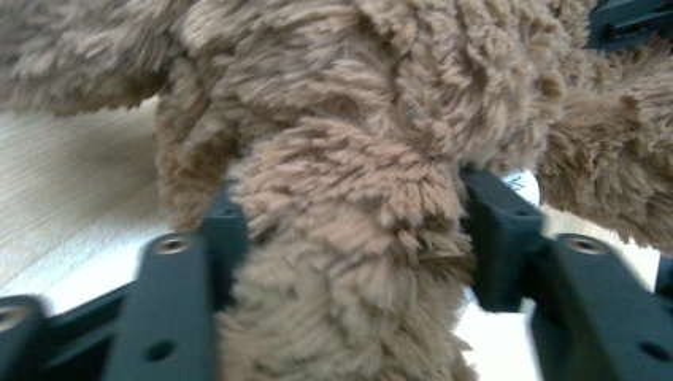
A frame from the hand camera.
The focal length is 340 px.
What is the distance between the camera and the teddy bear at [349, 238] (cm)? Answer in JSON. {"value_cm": 7.4}
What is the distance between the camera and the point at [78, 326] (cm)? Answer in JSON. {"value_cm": 6.5}
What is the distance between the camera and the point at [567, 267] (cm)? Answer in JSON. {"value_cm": 6.4}
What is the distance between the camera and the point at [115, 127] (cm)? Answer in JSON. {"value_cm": 15.3}
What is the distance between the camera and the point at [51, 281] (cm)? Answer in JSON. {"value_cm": 12.0}
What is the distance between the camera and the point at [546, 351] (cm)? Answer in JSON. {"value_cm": 6.7}
